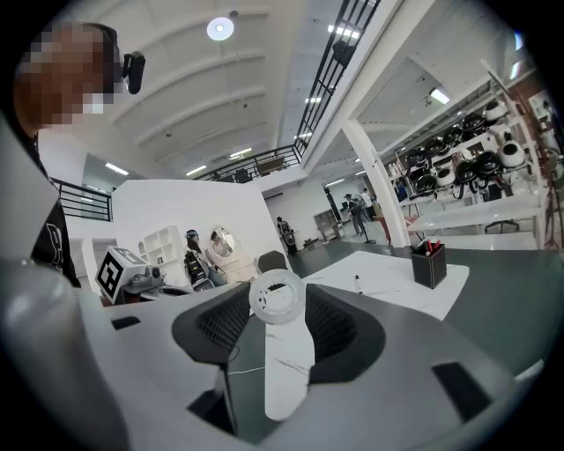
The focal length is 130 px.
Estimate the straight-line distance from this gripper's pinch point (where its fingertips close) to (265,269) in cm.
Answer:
207.2

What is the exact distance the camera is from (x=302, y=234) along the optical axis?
4.927m

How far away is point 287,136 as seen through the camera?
6208 mm

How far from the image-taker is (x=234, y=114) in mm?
4217

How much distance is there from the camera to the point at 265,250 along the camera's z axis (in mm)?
2490

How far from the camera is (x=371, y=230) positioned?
4.063m

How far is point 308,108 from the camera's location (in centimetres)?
292.3

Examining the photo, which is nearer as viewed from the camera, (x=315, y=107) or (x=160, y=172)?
(x=315, y=107)

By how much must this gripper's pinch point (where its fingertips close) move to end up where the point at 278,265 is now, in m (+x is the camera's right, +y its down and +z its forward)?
(-0.002, 0.663, 1.954)

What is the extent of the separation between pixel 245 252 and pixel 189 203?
1503mm

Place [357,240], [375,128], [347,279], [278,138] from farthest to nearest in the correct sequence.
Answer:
[278,138] > [357,240] > [375,128] > [347,279]

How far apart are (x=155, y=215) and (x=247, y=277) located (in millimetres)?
2350

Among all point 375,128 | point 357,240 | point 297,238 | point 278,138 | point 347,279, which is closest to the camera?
point 347,279

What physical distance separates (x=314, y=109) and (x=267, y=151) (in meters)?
2.053

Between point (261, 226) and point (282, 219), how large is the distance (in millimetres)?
2406

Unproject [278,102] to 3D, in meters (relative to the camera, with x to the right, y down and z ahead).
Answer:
(-0.017, -4.046, 3.660)

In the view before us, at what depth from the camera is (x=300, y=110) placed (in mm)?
4694

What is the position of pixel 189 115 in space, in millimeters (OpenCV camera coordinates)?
(-3101, -3647, 3359)

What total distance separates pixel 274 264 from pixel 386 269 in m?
1.718

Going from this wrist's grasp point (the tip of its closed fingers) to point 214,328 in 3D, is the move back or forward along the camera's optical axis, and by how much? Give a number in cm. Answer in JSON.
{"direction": "back", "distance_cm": 5.1}

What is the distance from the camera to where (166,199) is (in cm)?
230.1

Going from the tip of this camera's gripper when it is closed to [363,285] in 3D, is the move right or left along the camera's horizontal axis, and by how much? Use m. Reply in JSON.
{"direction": "right", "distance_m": 0.369}

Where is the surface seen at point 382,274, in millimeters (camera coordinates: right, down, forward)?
(461, 239, 482)

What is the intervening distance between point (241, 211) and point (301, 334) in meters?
2.378

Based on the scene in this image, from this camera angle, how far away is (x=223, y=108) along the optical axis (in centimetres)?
377.4

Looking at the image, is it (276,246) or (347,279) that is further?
(276,246)

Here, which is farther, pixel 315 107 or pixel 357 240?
pixel 357 240
